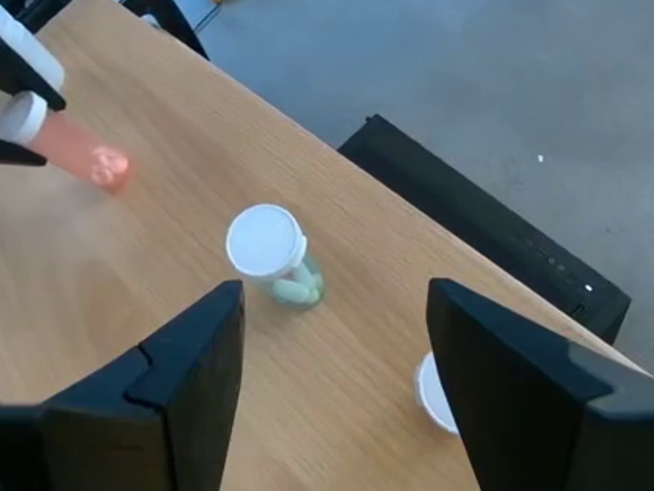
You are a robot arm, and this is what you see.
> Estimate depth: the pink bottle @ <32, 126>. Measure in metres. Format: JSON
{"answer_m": 0.253}
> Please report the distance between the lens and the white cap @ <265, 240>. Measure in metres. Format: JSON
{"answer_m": 0.176}
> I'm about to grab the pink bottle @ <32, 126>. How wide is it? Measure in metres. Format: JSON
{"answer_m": 0.025}
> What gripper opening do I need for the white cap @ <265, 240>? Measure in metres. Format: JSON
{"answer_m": 0.027}
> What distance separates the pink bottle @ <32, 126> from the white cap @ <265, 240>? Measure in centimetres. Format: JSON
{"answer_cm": 15.4}
